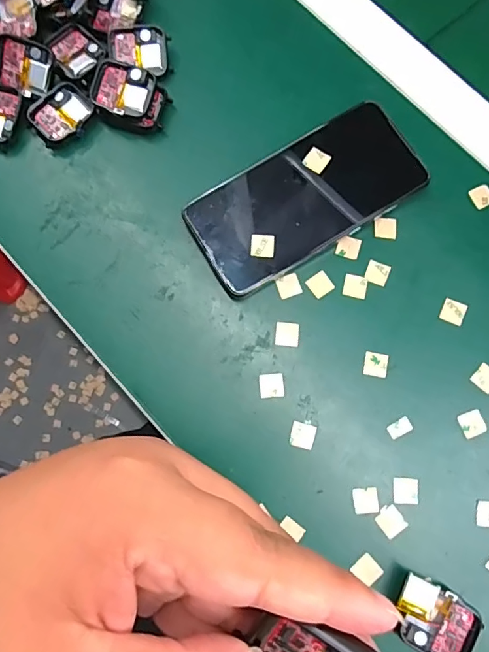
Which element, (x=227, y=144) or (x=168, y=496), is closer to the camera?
(x=168, y=496)

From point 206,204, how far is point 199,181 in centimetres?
3.5

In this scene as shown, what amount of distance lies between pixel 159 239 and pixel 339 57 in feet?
0.663

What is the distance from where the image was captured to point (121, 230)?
1.105ft

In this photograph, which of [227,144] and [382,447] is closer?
[382,447]

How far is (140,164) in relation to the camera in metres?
0.347

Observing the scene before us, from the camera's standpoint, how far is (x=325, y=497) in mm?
302

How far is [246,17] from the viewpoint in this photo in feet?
1.215

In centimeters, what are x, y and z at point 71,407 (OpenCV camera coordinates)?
(-37.9, 18.0, 102.6)

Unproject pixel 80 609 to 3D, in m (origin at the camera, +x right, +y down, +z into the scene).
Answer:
(-0.041, 0.071, 0.117)

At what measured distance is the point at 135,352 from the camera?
320 mm

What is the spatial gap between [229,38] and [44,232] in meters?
0.209

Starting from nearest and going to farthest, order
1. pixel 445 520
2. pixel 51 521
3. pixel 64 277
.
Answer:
1. pixel 51 521
2. pixel 445 520
3. pixel 64 277

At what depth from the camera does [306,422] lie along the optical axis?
311mm

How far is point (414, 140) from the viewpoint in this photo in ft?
1.154

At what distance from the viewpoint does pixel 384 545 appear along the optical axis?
0.967ft

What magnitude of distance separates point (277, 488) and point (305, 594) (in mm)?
181

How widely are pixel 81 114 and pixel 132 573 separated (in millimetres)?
330

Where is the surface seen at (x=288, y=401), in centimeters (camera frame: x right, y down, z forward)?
(3.0, 5.0, 31.3)

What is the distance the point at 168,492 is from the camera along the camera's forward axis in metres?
0.126

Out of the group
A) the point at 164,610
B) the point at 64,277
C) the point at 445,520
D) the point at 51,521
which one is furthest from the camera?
the point at 64,277

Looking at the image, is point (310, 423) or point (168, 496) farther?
point (310, 423)

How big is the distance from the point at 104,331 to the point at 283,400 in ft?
0.430
